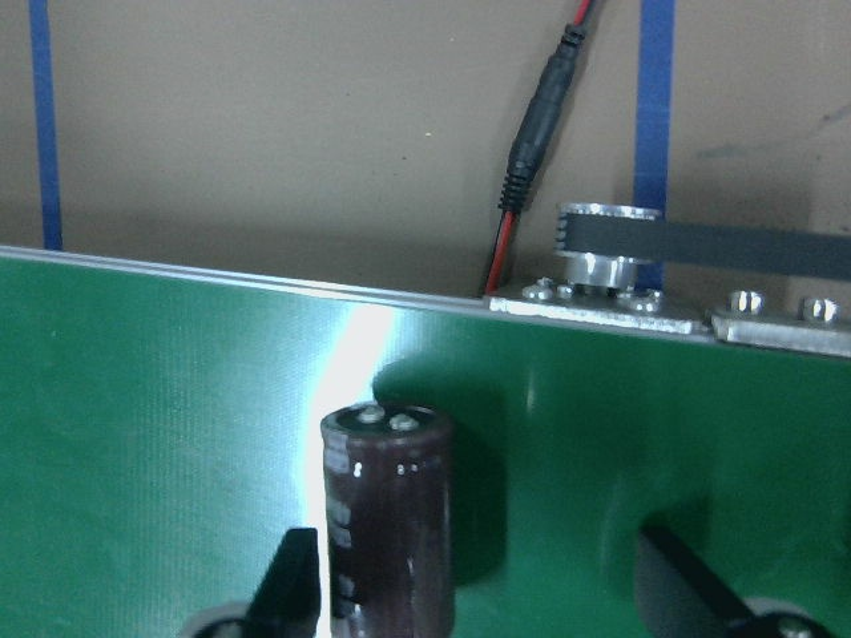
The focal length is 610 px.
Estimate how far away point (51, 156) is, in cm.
26.2
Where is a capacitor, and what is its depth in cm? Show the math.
Pixel: (387, 520)
Endpoints: (325, 519), (449, 518)
Size in pixels = √((449 − 325)² + (519 − 518)²) = 124 px
Real size ≈ 2.8 cm
Depth = focal length × real size ÷ size in pixels = 610 × 2.8 ÷ 124 = 13.8 cm
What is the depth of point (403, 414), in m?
0.144
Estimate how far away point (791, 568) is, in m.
0.136
